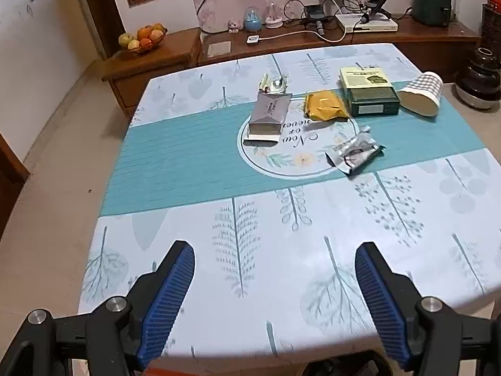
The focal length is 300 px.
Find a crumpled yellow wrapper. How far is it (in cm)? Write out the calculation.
Pixel: (325, 104)
Edges: (303, 108), (343, 103)
Span in pixels = sqrt((343 - 303)**2 + (108 - 103)**2) = 40 px
True span ~ 7.4 cm
Distance = focal length * true span / span in pixels = 300 * 7.4 / 40 = 55.5 cm
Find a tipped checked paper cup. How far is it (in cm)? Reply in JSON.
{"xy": [423, 94], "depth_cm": 48.7}
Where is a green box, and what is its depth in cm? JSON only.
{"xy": [370, 92], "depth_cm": 52.6}
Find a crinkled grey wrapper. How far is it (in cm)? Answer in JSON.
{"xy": [353, 154], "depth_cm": 44.8}
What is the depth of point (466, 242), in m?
0.33
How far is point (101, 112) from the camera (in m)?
1.98
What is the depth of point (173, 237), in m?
0.39
